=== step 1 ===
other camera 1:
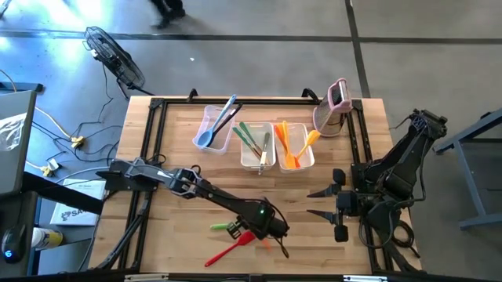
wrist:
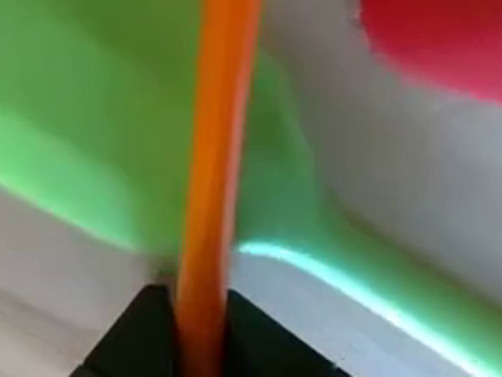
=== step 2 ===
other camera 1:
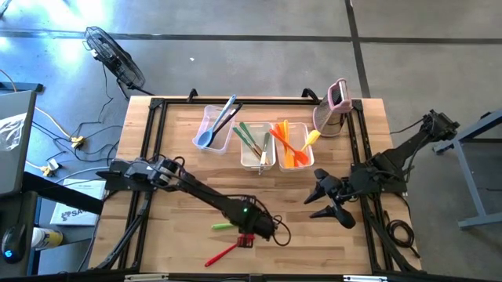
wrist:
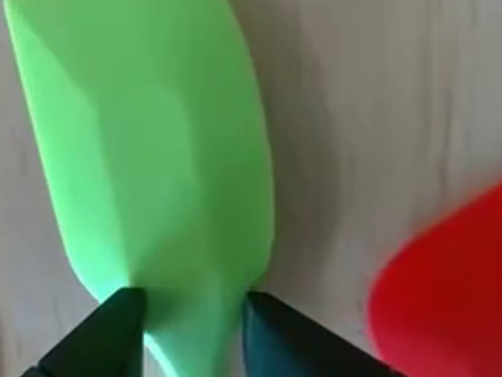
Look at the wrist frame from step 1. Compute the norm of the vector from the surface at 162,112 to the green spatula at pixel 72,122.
0.011 meters.
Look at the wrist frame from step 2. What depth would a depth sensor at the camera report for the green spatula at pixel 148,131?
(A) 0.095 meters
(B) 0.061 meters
(A) 0.095 meters
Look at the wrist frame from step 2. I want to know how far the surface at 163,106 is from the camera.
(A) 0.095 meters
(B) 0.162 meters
(A) 0.095 meters
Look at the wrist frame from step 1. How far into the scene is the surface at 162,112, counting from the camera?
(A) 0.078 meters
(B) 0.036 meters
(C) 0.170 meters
(A) 0.078 meters
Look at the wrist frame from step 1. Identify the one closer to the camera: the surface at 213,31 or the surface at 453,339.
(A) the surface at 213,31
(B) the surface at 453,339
(A) the surface at 213,31
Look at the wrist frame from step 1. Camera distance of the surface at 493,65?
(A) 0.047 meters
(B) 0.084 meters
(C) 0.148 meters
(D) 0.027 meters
(B) 0.084 meters
